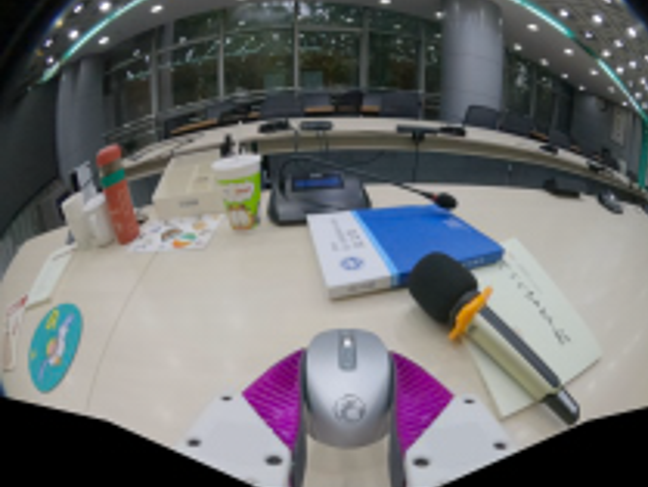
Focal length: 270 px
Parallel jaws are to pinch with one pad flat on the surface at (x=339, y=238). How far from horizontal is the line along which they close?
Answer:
87 deg
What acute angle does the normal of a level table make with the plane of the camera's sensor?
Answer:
32 deg
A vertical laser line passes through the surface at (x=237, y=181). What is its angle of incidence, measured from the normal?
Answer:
90 deg
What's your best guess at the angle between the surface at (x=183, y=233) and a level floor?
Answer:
0 deg
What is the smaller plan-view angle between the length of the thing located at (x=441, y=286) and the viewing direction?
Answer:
33 deg
